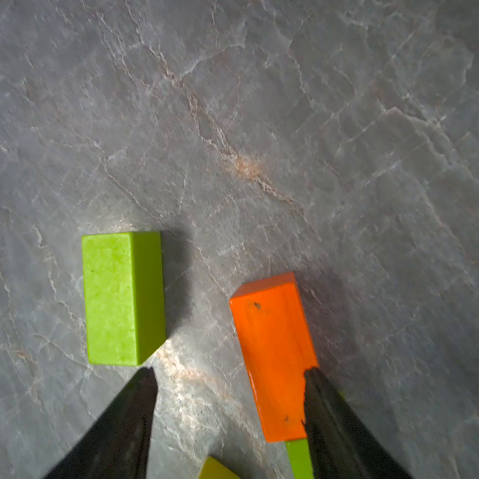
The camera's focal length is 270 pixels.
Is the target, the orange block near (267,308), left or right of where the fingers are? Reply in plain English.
To grasp the orange block near (267,308), the jaws have to slide right.
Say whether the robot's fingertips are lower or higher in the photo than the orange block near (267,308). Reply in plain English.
In the photo, the robot's fingertips appear lower than the orange block near (267,308).
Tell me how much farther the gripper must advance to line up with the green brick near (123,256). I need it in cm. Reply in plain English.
The approach depth from the fingertips to the green brick near (123,256) is about 4.7 centimetres.
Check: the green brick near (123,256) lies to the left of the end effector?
Yes.
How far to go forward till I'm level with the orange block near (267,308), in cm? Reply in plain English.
Moving straight along its axis, the tool tip reaches the level of the orange block near (267,308) after 2.7 centimetres.
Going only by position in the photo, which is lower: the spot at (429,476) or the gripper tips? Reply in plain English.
In the photo, the spot at (429,476) appears lower than the gripper tips.
